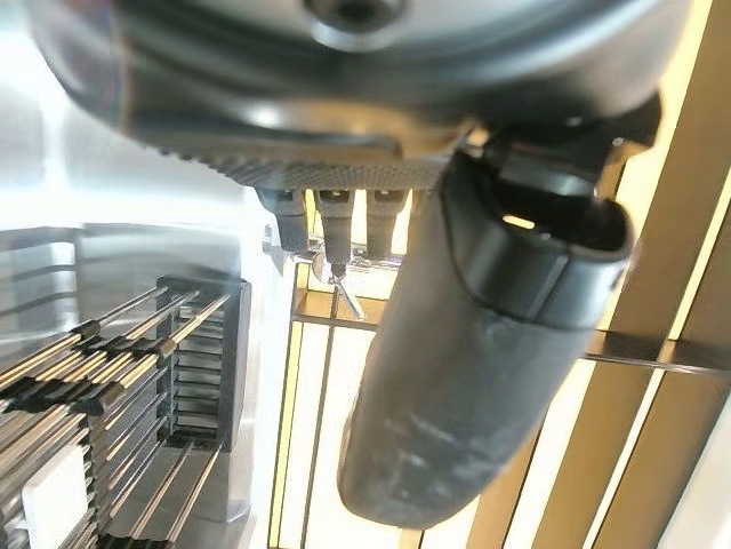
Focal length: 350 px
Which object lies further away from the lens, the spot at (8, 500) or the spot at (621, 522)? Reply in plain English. The spot at (621, 522).
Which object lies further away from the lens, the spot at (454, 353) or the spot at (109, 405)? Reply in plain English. The spot at (109, 405).
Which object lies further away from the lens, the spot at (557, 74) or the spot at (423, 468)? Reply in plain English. The spot at (423, 468).
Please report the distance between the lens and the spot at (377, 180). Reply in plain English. It's 8.0 centimeters away.
